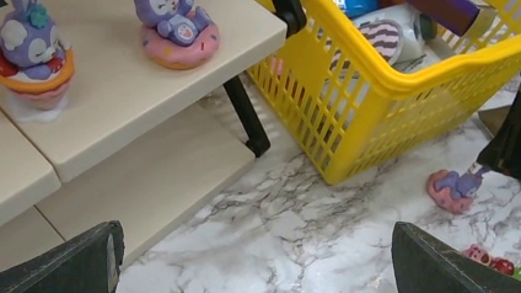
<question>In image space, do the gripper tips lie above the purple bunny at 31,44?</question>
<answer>no</answer>
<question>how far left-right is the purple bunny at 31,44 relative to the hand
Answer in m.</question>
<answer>left by 0.136</answer>
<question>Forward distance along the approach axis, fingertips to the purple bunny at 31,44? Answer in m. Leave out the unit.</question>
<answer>0.155</answer>
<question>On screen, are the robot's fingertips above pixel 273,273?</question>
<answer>yes</answer>
